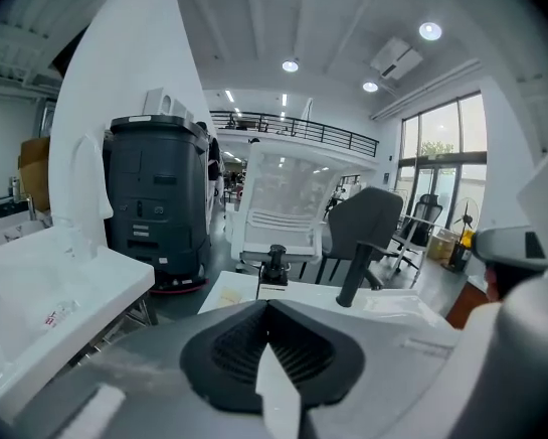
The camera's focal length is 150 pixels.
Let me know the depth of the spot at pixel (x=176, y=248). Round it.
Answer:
approx. 73 cm
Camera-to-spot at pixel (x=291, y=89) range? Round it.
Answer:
approx. 455 cm
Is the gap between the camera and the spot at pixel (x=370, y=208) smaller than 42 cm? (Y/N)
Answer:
N
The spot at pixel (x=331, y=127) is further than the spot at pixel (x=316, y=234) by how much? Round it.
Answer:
approx. 401 cm
